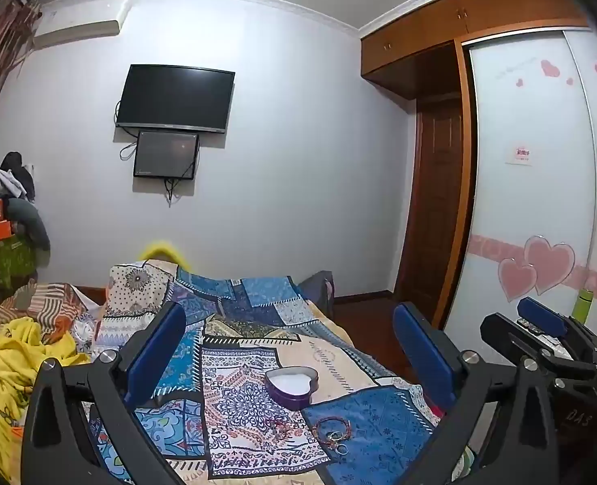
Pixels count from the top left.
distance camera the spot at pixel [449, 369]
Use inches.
2.7 in
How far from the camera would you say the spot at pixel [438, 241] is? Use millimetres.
1850 mm
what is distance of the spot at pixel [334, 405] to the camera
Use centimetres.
36.6 cm
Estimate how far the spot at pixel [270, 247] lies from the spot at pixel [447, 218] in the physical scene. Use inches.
56.3 in
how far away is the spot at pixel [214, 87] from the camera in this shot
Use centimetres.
128.3 cm
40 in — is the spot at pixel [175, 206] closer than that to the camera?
No
